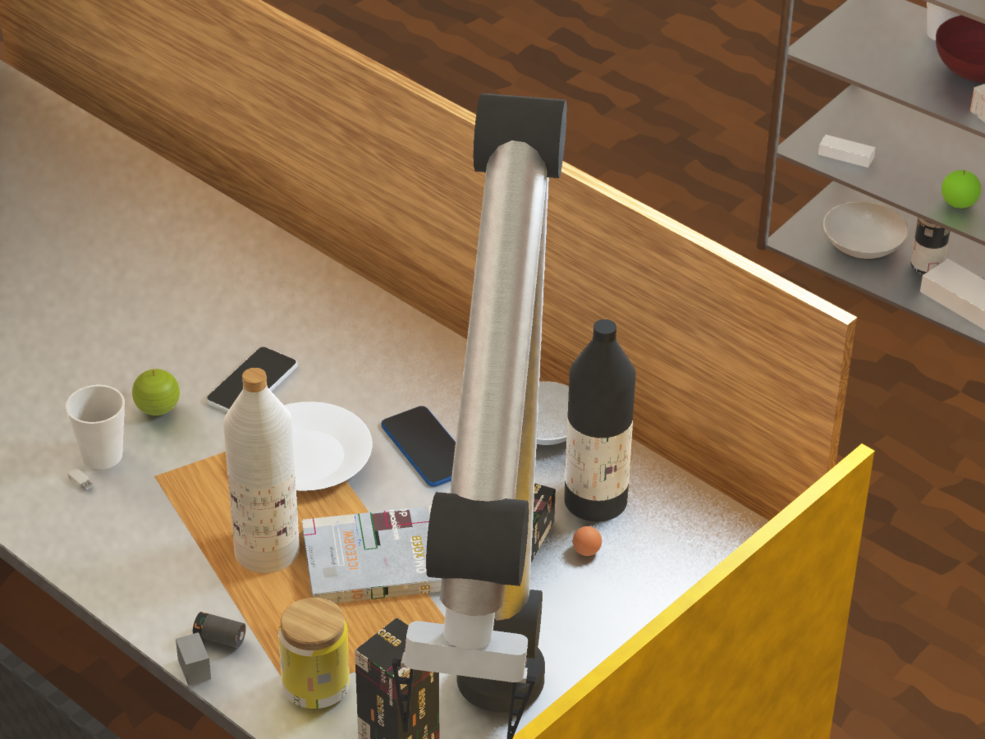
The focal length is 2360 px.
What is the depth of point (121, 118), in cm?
401.6
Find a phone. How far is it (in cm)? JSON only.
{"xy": [260, 359], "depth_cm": 348.5}
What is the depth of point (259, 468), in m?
3.038
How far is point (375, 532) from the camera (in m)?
3.192
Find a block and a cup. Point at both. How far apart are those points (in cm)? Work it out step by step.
Block: pixel (193, 658), depth: about 299.1 cm
Cup: pixel (98, 424), depth: about 324.4 cm
Gap in the image plane: about 33.3 cm
Depth gap = 324.4 - 299.1 = 25.3 cm
Total distance = sqrt(gap in the image plane^2 + depth gap^2) = sqrt(33.3^2 + 25.3^2) = 41.8 cm
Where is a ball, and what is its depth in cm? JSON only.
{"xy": [587, 540], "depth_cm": 316.7}
